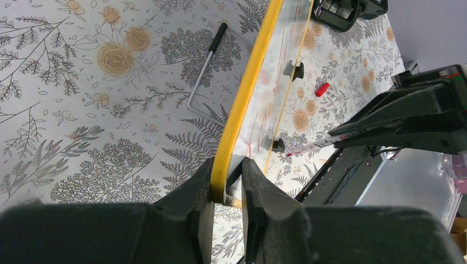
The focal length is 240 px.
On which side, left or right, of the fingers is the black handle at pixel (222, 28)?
left

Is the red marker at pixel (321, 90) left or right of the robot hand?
right

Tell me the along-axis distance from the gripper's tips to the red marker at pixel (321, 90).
29.9 centimeters

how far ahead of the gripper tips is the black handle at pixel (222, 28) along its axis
28.0 centimeters

